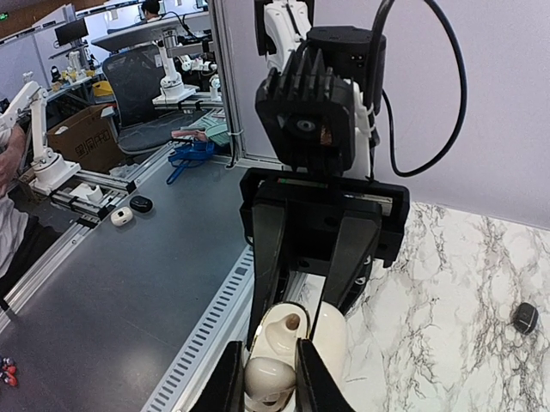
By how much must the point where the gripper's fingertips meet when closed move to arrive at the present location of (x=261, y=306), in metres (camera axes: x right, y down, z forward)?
(-0.004, -0.003, 0.041)

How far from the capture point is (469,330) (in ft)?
1.16

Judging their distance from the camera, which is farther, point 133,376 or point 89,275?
point 89,275

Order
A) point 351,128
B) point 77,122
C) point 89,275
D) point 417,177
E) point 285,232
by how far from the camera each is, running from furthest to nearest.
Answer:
point 77,122, point 417,177, point 89,275, point 285,232, point 351,128

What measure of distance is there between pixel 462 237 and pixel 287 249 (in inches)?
20.22

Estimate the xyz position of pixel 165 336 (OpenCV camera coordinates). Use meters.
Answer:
(-0.158, 0.205, 0.410)

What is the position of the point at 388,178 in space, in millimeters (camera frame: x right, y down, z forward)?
(284, -60, 660)

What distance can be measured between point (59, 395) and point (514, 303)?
0.77m

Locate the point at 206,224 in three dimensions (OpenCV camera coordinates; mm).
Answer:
(-126, 41, 603)

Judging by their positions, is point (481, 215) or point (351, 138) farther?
point (481, 215)

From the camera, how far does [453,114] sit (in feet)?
1.67

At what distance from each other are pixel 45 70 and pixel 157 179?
10.022 ft

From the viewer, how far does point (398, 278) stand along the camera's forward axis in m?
0.45

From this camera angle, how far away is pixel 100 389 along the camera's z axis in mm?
335

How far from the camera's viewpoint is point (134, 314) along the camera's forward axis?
443 mm

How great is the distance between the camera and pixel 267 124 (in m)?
0.12

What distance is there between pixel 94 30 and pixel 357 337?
3770mm

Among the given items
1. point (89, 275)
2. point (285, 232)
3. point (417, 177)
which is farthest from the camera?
point (417, 177)

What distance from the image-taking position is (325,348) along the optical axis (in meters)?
0.10

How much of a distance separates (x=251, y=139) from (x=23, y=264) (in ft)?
2.45

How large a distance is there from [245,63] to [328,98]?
0.63m

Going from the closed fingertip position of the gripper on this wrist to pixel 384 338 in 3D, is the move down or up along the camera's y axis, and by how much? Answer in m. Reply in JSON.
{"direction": "down", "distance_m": 0.142}

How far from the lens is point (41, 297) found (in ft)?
1.53

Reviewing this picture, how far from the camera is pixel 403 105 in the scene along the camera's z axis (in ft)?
1.81

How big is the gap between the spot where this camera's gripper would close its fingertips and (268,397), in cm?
1.9

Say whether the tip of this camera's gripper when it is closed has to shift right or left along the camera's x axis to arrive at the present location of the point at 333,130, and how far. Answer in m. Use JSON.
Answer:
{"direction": "right", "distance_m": 0.024}
